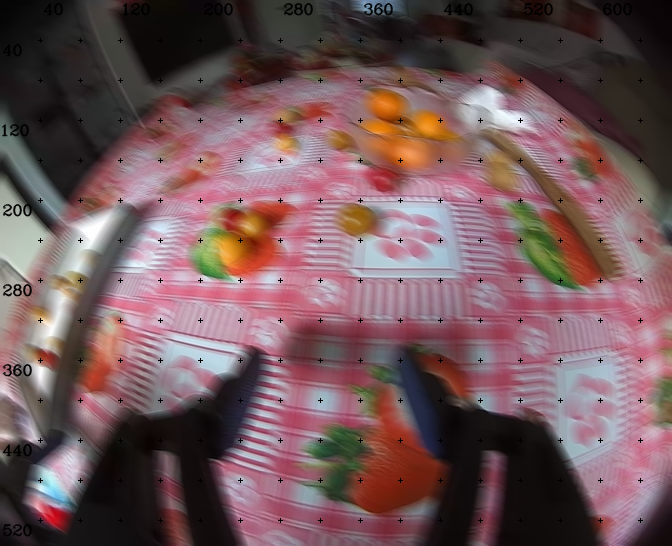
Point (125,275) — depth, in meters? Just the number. 0.205
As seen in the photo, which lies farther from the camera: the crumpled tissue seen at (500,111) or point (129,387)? crumpled tissue seen at (500,111)
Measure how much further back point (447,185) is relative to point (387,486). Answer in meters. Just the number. 0.092
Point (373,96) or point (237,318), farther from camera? point (373,96)
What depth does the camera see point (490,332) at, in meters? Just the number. 0.121
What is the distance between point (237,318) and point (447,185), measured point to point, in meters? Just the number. 0.189
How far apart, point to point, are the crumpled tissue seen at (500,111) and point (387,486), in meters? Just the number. 0.349
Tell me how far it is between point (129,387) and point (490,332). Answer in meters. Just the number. 0.247
